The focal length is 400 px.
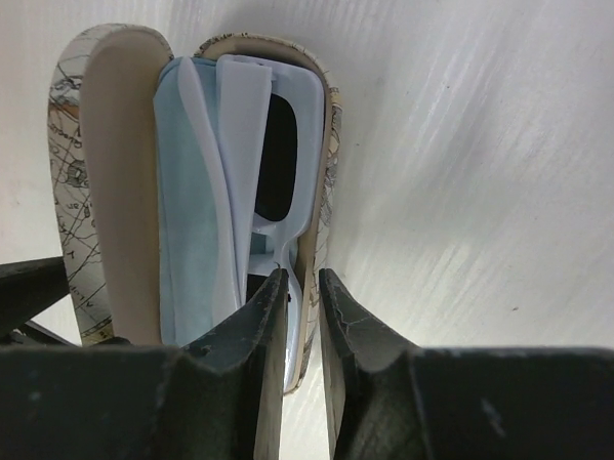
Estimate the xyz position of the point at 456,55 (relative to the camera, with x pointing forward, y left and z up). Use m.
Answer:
(0.125, -0.047, 0.055)

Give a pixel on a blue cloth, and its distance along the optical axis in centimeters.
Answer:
[192, 209], 14.5 centimeters

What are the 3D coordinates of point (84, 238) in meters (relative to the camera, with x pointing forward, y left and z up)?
(0.107, 0.060, -0.002)

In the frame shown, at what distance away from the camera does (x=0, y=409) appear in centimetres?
3.2

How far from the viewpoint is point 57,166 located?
97mm

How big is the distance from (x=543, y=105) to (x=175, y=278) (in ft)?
0.471

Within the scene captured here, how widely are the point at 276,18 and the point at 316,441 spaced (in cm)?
21.6

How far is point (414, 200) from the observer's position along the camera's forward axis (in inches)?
5.88

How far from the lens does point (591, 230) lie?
13.2 cm

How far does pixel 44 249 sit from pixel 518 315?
258mm

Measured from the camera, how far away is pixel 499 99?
12.6cm

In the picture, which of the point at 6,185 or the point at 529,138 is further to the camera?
the point at 6,185

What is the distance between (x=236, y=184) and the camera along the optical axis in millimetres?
135

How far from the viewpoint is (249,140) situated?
12.8 centimetres

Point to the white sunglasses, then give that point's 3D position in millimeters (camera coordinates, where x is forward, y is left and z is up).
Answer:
(242, 108), at (125, 20, 38)

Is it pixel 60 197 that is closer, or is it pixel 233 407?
pixel 233 407

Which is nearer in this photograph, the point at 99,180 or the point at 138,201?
the point at 99,180

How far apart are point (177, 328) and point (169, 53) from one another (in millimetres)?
108

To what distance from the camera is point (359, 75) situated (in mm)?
137
